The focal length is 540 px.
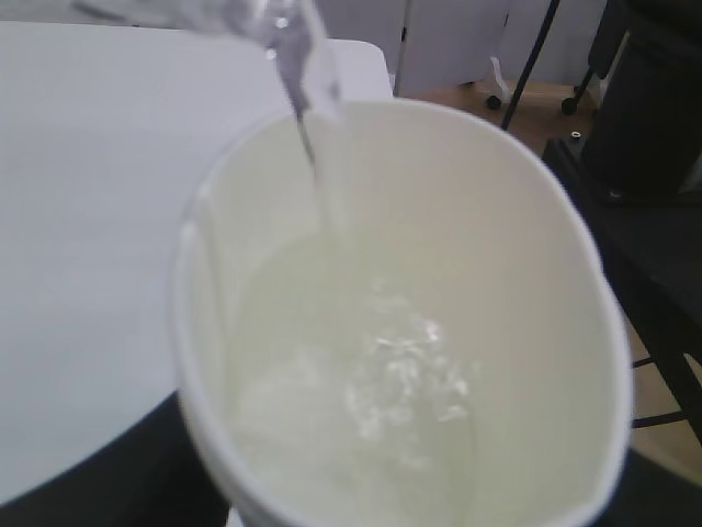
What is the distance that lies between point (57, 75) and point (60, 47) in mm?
55

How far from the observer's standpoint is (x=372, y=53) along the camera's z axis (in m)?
0.57

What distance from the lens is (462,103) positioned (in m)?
2.08

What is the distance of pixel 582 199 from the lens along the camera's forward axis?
367 mm

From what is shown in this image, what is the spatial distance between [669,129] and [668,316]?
112mm

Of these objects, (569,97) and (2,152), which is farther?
(569,97)

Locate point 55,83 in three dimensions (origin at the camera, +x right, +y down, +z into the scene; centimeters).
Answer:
(-25.1, -13.7, 46.2)

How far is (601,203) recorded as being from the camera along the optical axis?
0.36 metres

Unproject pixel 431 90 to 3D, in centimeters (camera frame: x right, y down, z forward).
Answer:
(29.8, -57.6, 200.6)

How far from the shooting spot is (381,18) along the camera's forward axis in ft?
5.62

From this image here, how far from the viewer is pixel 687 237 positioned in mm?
341

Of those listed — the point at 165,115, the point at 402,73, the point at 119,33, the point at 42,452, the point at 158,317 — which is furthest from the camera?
the point at 402,73

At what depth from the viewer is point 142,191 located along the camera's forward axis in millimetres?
370

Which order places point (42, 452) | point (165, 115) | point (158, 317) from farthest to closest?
point (165, 115), point (158, 317), point (42, 452)

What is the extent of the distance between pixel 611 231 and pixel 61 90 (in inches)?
17.20

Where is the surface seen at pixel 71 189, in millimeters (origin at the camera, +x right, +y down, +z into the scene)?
(-187, -38, 365)

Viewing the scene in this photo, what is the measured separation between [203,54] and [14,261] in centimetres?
29.5

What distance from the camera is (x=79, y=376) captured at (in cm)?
26.4

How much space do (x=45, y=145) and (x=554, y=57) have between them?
206.1 centimetres

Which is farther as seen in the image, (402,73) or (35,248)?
(402,73)

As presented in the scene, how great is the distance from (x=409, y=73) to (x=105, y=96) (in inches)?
61.99

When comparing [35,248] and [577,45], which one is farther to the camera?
[577,45]

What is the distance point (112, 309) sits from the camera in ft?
0.97
